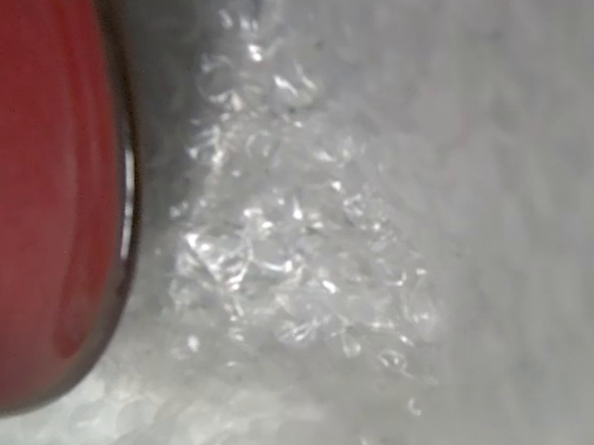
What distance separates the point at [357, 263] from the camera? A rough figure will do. ~95 mm
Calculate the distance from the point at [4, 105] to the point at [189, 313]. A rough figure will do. ~45 mm
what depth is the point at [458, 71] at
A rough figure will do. ~77 mm
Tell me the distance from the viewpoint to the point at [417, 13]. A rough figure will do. ~77 mm
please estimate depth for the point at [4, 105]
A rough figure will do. ~100 mm
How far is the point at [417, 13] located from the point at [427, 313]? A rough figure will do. ~47 mm
